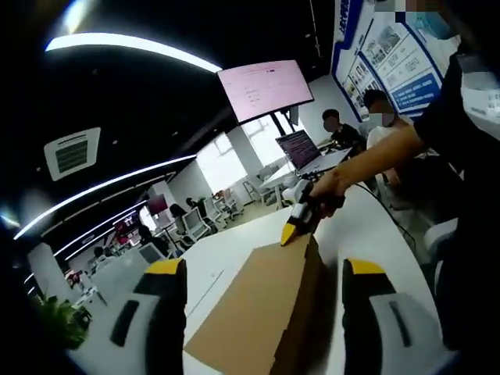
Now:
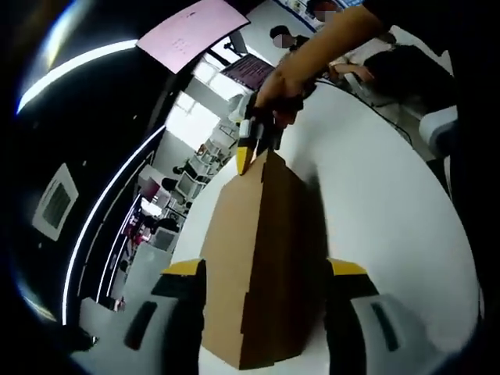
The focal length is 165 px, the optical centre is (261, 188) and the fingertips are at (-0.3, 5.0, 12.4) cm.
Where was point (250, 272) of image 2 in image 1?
[286, 326]
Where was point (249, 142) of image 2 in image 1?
[297, 222]
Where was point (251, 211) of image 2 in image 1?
[292, 279]
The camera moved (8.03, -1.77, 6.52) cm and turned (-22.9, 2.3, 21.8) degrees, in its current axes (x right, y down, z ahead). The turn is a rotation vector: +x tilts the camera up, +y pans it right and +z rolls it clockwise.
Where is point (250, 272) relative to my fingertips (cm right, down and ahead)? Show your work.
Match in image 1: (286, 326)
Lens distortion: too large to triangulate
Depth: about 14.0 cm
Right of the camera: about -1.0 cm
Down from the camera: about 7.8 cm
Offset = (right, down, depth) - fingertips = (-1.0, 7.8, 14.0) - (-0.3, 5.0, 12.4) = (-0.7, 2.8, 1.6) cm
Between the fingers? no
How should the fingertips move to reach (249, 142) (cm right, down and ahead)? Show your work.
Match in image 1: (297, 222)
Lens distortion: small
Without the rotation = (297, 222) rotated by (22.9, -2.3, -21.8) degrees = (288, 142)
Parallax in x = 288 - 249 = 39 px
Pixels from centre = 288 - 261 = 27 px
Depth = (focal length * move right - pixels from centre * move ahead) / parallax = (165 * 8.03 - 27 * 6.52) / 39 = (1324.95 - 176.04) / 39 = 1148.91 / 39 = 29.5 cm
Right of the camera: about -2.2 cm
Down from the camera: about -8.6 cm
Offset = (right, down, depth) - fingertips = (-2.2, -8.6, 29.5) - (-0.3, 5.0, 12.4) = (-1.9, -13.6, 17.1) cm
Between the fingers? no
